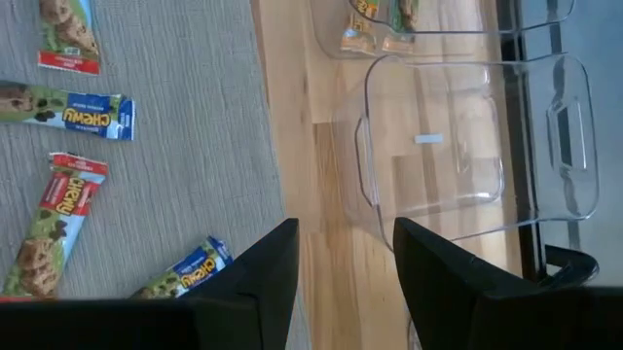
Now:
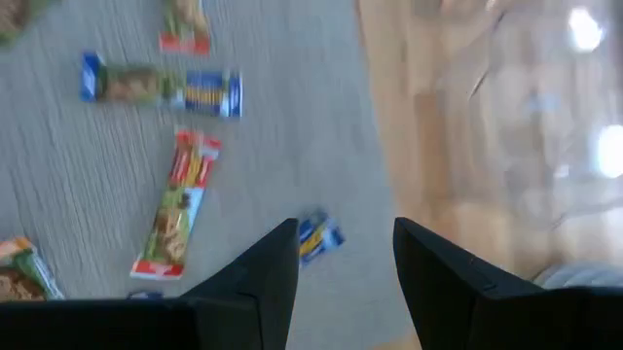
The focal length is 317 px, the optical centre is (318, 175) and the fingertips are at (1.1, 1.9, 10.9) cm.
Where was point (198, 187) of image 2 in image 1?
[76, 214]
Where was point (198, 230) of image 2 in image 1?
[76, 260]
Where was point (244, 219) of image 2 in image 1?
[129, 247]
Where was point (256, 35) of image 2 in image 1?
[152, 58]
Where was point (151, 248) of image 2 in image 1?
[12, 282]
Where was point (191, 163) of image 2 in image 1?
[69, 189]
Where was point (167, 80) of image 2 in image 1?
[44, 100]
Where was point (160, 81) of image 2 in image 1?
[35, 100]
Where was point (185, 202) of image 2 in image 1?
[59, 231]
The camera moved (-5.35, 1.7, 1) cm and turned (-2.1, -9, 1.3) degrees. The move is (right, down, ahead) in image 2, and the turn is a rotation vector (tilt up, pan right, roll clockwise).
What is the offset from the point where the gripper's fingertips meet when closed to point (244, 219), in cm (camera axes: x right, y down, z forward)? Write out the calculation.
In image 1: (129, 247)
Lens distortion: small
Corrected for the turn = (129, 247) rotated by (2.1, 9, -1.3) degrees = (194, 233)
Disparity in x = 194 - 244 = -50 px
Pixels from centre = 194 - 318 = -124 px
Depth = (focal length × move right - pixels from centre × move ahead) / disparity = (317 × (-5.35) - (-124) × 1) / (-50) = (-1695.95 - (-124)) / (-50) = -1571.95 / (-50) = 31.4 cm
Right of the camera = (x - centre x) × depth / focal length = (244 - 318) × 31.4 / 317 = -7.3 cm
Down from the camera = (y - centre y) × depth / focal length = (219 - 175) × 31.4 / 317 = 4.4 cm
From the fingertips = (right, down, depth) - fingertips = (-7.3, 4.4, 31.4) - (1.1, 1.9, 10.9) = (-8.4, 2.5, 20.5) cm
If I closed now, would that point be between the fingertips? no
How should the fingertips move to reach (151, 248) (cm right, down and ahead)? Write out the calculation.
In image 1: (12, 282)
Lens distortion: small
Corrected for the turn = (12, 282) rotated by (2.1, 9, -1.3) degrees = (101, 263)
Disparity in x = 101 - 151 = -50 px
Pixels from centre = 101 - 318 = -217 px
Depth = (focal length × move right - pixels from centre × move ahead) / disparity = (317 × (-5.35) - (-217) × 1) / (-50) = (-1695.95 - (-217)) / (-50) = -1478.95 / (-50) = 29.6 cm
Right of the camera ≈ -15.8 cm
Down from the camera ≈ 6.9 cm
From the fingertips = (right, down, depth) - fingertips = (-15.8, 6.9, 29.6) - (1.1, 1.9, 10.9) = (-16.9, 5.0, 18.7) cm
If I closed now, would that point be between the fingertips? no
